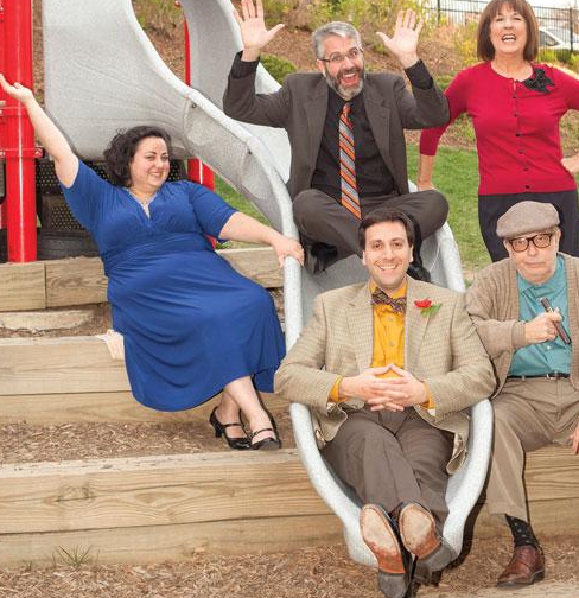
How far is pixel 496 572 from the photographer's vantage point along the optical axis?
376 centimetres

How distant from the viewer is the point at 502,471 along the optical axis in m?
3.58

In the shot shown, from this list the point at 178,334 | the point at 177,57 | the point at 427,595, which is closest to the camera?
the point at 427,595

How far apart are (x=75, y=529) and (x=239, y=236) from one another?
4.41 ft

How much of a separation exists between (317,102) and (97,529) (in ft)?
6.02

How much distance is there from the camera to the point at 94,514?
379 centimetres

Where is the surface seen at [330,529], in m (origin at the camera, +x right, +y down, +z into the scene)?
(0.14, 0.79, 3.87)

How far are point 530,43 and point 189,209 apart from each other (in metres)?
1.51

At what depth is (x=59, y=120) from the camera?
19.8 feet

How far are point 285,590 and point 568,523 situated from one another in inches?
42.8

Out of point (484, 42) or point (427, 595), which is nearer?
point (427, 595)

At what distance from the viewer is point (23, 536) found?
12.4 feet

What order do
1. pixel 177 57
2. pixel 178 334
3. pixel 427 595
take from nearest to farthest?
pixel 427 595
pixel 178 334
pixel 177 57

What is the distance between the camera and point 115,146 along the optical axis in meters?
4.59

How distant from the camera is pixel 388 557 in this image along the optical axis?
309 centimetres

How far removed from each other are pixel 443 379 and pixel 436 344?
0.15 meters

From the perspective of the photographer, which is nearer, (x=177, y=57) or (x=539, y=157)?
(x=539, y=157)

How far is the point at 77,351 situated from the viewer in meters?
4.51

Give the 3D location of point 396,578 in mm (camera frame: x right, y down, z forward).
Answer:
(297, 773, 3113)

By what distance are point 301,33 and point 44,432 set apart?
15.3 metres

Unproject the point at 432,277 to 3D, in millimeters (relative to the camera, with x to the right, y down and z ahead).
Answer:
(549, -84, 4305)

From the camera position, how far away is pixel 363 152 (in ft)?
14.7

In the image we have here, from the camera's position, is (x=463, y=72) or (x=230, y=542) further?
(x=463, y=72)
